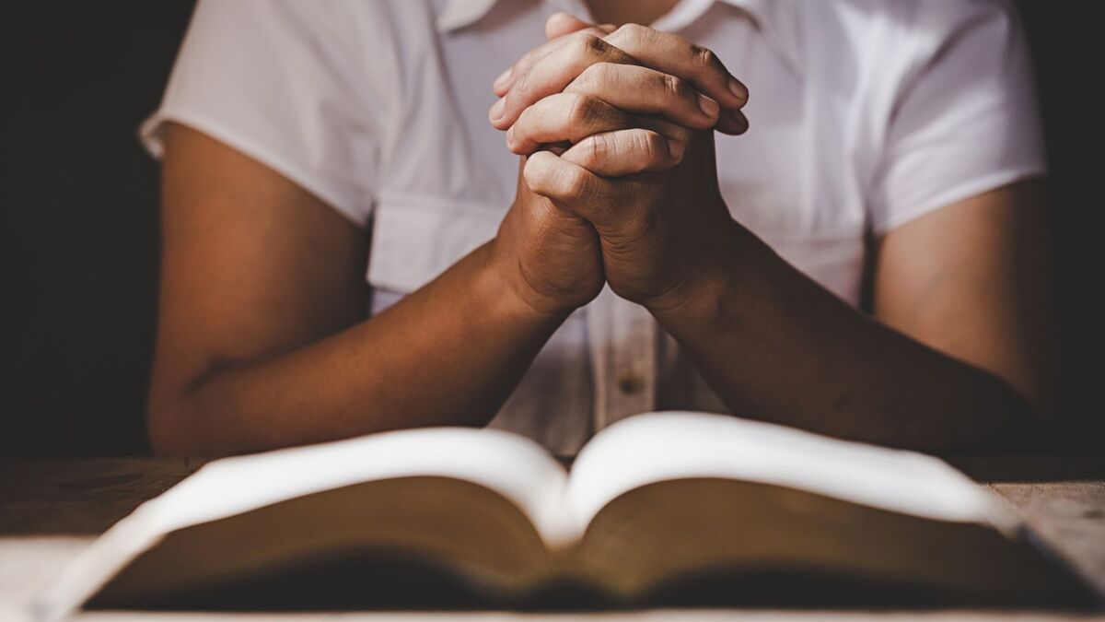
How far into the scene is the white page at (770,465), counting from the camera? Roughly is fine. 48 cm
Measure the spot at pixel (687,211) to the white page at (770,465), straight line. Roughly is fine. 14 cm
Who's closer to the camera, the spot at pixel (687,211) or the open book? the open book
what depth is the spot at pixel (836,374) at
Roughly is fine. 65 cm
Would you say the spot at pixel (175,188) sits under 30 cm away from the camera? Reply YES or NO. NO
